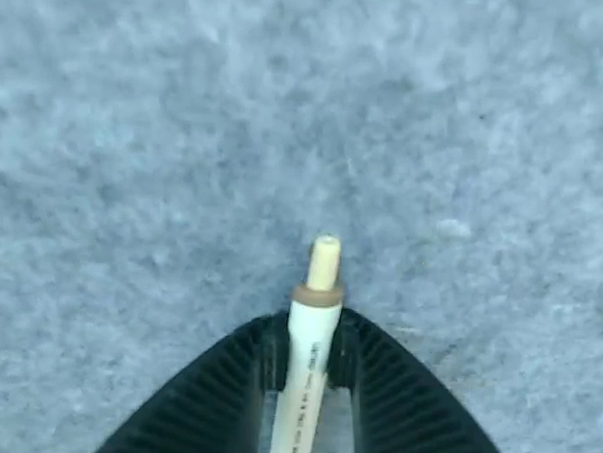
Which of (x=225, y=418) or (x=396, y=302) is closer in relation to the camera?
(x=225, y=418)

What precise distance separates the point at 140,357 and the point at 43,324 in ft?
0.072

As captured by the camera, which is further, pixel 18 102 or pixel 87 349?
pixel 87 349

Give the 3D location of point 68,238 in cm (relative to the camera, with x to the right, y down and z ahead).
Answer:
(-4.6, 0.2, 10.3)

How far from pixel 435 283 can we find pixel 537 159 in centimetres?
3.4

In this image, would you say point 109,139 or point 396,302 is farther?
point 396,302

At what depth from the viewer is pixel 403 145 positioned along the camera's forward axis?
93 millimetres

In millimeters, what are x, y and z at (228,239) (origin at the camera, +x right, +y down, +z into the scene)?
(-15, 3, 104)

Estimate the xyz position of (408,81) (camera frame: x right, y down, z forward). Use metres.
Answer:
(0.019, -0.025, 0.087)

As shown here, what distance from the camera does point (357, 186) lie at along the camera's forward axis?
98 mm

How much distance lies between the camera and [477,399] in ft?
0.444

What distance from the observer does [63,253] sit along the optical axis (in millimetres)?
105

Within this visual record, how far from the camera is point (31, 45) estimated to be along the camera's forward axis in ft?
0.274

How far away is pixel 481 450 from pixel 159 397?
5.7 cm

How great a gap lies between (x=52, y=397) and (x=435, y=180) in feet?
0.348

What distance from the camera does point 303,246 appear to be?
10.5cm

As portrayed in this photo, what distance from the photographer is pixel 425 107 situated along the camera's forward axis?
0.089m

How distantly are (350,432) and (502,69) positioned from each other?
10.4 cm

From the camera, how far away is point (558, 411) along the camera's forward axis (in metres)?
0.140

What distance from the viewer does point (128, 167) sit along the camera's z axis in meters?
0.095

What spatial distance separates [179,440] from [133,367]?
0.141 ft
